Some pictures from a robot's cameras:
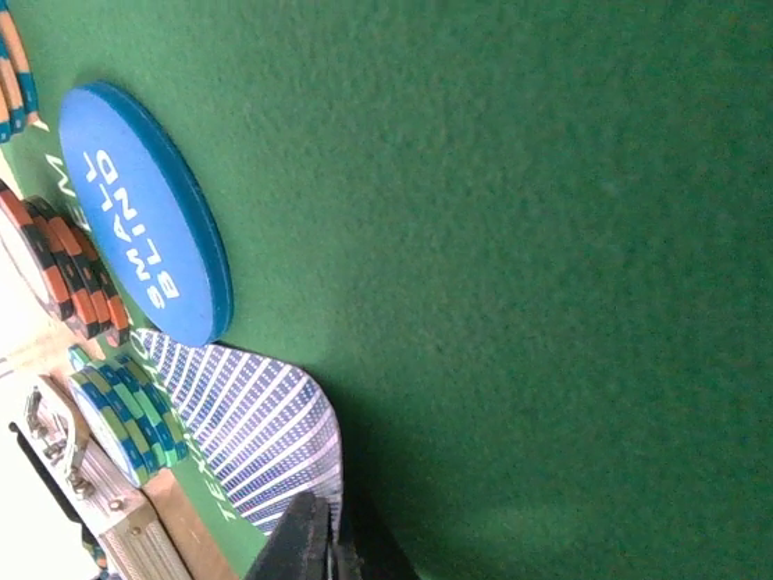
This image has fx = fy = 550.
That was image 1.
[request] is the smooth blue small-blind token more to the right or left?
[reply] Left.
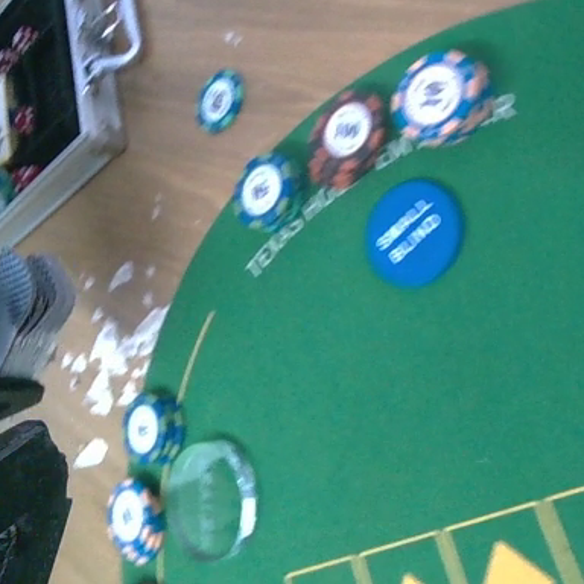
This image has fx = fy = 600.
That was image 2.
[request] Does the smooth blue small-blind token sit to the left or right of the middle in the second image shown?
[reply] Right.
